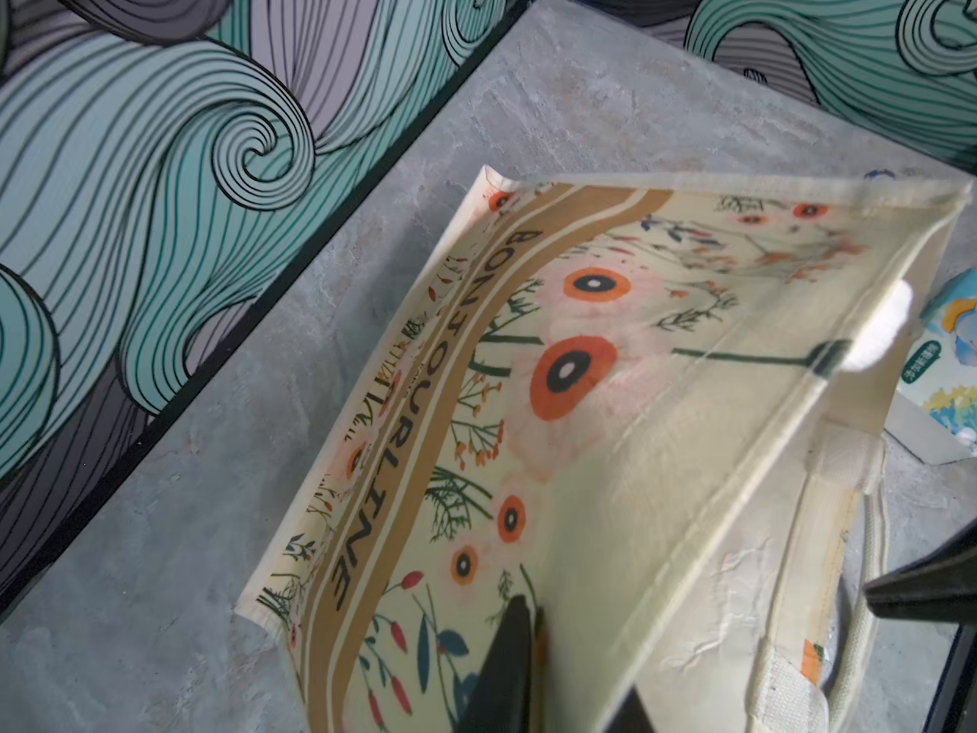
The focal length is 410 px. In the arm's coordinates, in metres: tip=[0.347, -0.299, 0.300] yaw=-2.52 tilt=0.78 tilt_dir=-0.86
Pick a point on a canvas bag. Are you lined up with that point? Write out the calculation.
Canvas bag: pixel (598, 372)
Where the gripper would land, going straight down: (548, 606)
Offset right in the picture ≈ 0.014 m
Offset up in the picture ≈ 0.060 m
Picture right, in the arm's axes = (cos(yaw), sin(yaw)) = (cos(-2.52), sin(-2.52)) = (-0.813, -0.582)
Picture up, in the arm's axes = (-sin(yaw), cos(yaw)) = (0.582, -0.813)
Move = offset right × picture right + offset up × picture up = 0.014 × (-0.813, -0.582) + 0.060 × (0.582, -0.813) = (0.024, -0.057) m
Target = tip + move = (0.347, -0.299) + (0.024, -0.057) = (0.371, -0.356) m
Distance to move = √(0.024² + (-0.057)²) = 0.062 m
Lined up (within 0.02 m)? 0.062 ≥ 0.02, so no
